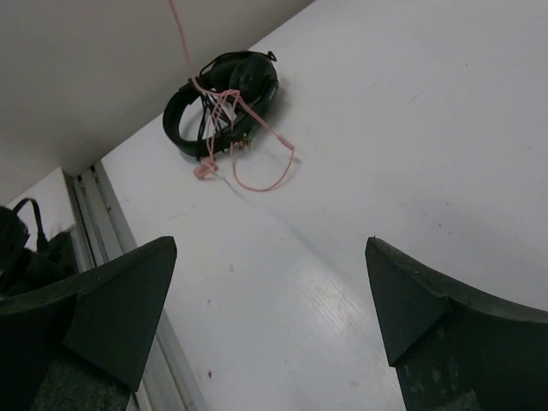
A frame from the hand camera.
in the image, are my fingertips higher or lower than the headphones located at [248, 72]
Lower.

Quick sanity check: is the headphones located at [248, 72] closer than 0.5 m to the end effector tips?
Yes.

